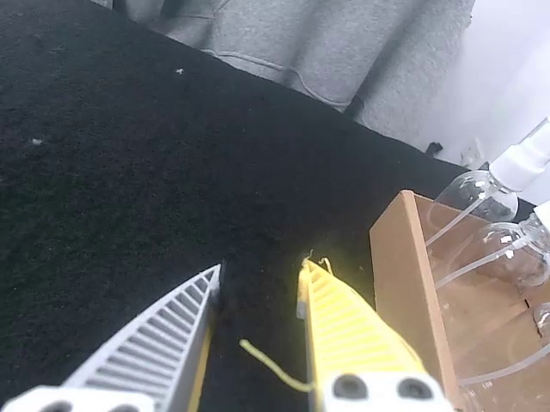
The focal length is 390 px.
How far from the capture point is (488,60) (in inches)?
46.18

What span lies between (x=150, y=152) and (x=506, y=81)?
124.3 cm

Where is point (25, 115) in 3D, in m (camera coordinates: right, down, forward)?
(-0.163, -0.058, 0.265)

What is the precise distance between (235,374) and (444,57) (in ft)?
1.67

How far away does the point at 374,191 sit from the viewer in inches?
13.90

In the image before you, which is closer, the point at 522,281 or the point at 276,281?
the point at 276,281

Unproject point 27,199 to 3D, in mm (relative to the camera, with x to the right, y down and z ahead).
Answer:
(-136, -1, 224)

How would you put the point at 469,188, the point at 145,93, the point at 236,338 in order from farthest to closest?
1. the point at 145,93
2. the point at 469,188
3. the point at 236,338

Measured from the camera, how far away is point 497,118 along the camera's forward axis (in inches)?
47.80

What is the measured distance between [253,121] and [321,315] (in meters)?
0.28

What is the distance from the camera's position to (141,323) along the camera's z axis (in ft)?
0.29

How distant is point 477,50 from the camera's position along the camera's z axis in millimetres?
1177

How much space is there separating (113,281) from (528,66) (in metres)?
1.32

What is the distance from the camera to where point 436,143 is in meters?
1.29

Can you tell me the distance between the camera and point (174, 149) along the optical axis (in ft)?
0.97

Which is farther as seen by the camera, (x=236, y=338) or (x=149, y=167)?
(x=149, y=167)

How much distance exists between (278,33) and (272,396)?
0.48 metres

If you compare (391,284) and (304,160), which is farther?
(304,160)

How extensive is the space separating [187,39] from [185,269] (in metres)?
0.45

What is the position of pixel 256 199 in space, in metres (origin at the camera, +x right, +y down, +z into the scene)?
(-0.007, -0.001, 0.292)

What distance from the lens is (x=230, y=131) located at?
0.34 metres

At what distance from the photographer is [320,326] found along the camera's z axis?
99 millimetres

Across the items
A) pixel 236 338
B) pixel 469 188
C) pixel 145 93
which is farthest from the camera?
pixel 145 93
